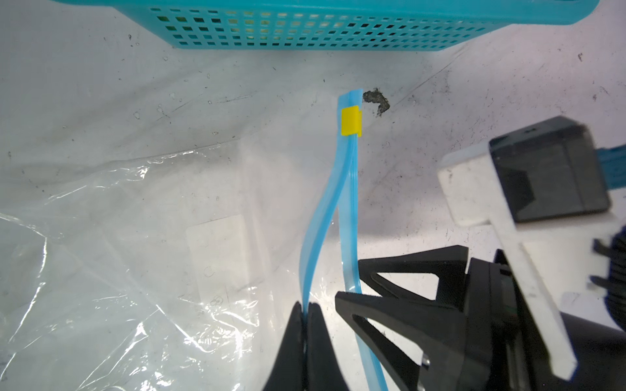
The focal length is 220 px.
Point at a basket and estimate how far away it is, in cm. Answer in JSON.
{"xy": [314, 25], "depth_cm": 16.0}
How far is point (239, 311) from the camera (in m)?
0.21
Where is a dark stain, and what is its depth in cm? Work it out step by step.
Position in the image: (372, 96)
Edge pixels: (367, 91), (385, 111)
Size in the image = √((385 - 367)² + (111 - 91)²) = 27 px
Real size ≈ 2.7 cm
Depth = focal length × real size / size in the image = 220 × 2.7 / 27 = 22.0 cm
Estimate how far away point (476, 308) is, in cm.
11.0
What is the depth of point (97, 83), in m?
0.18
